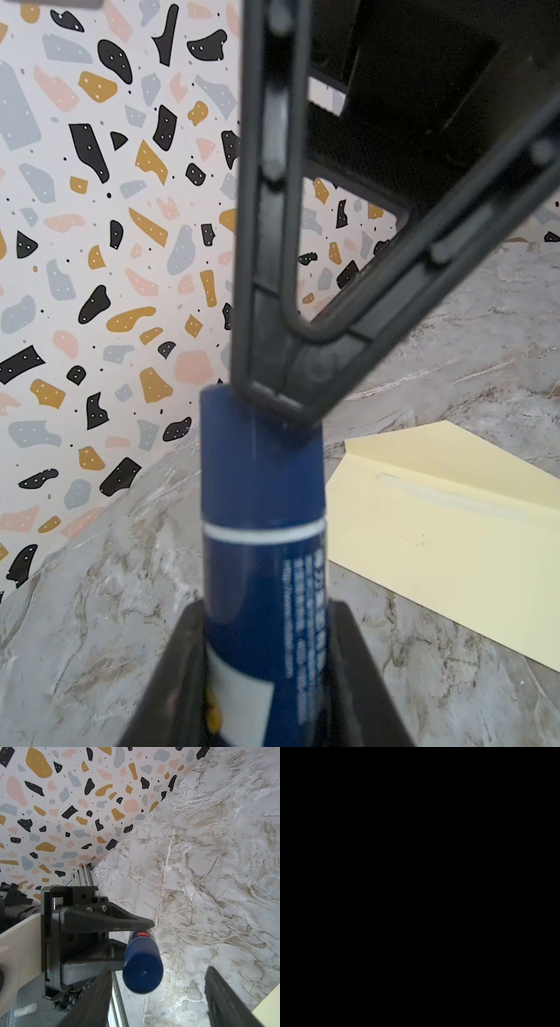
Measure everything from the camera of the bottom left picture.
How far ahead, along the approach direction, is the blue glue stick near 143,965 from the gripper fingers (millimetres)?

Approximately 7 millimetres.

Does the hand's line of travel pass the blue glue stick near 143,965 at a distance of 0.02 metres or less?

Yes.

